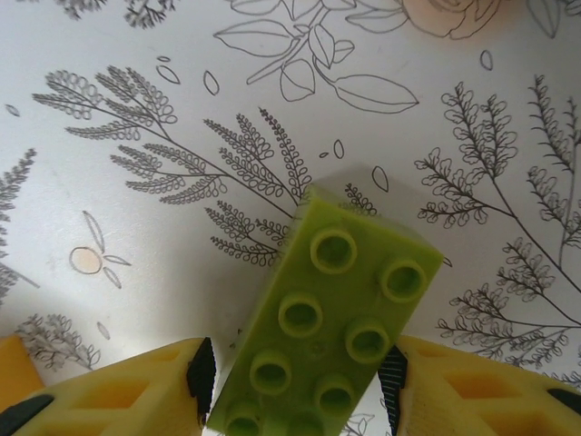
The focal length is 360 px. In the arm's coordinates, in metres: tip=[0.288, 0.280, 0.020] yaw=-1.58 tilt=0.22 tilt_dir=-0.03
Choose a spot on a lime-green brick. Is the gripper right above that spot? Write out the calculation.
Lime-green brick: at (336, 301)
Going straight down, the gripper lands at: (297, 352)
Offset right in the image ≈ 0.009 m
Offset up in the image ≈ 0.020 m
Image right, in the arm's axes = (cos(yaw), sin(yaw)) = (cos(-1.58), sin(-1.58)) = (-0.009, -1.000)
Image up, in the arm's axes = (-sin(yaw), cos(yaw)) = (1.000, -0.009)
Move = offset right × image right + offset up × image up = 0.009 × (-0.009, -1.000) + 0.020 × (1.000, -0.009) = (0.020, -0.009) m
Target = tip + move = (0.288, 0.280) + (0.020, -0.009) = (0.308, 0.271) m
Distance to move = √(0.020² + (-0.009)²) = 0.022 m
Lined up (within 0.02 m)? 0.022 ≥ 0.02, so no
